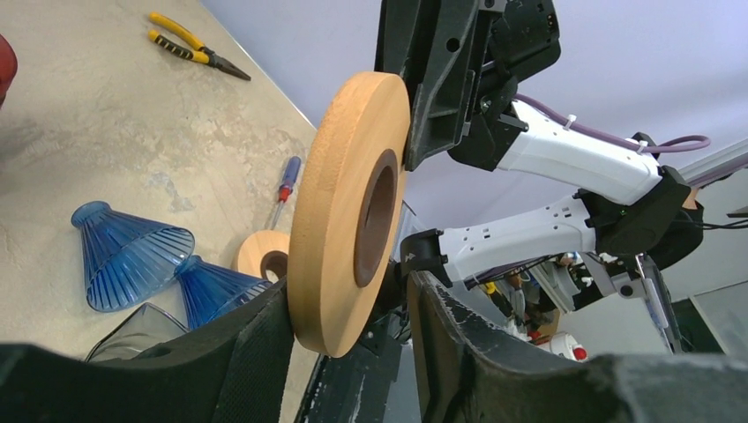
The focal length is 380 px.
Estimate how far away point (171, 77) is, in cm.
51.4
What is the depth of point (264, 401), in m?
0.09
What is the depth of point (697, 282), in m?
2.74
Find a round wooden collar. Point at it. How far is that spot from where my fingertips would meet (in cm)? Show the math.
Where the fingertips would meet: at (359, 277), depth ≈ 14.8 cm
Round wooden collar: at (349, 200), depth ≈ 12.0 cm
Ahead = object depth - fingertip depth = 12.0 - 14.8 = -2.8 cm
Right of the fingertips ≈ -0.2 cm
Down from the fingertips ≈ -2.9 cm
Straight-line distance = sqrt(ahead^2 + right^2 + down^2) = sqrt((-2.8)^2 + (-0.2)^2 + (-2.9)^2) = 4.0 cm
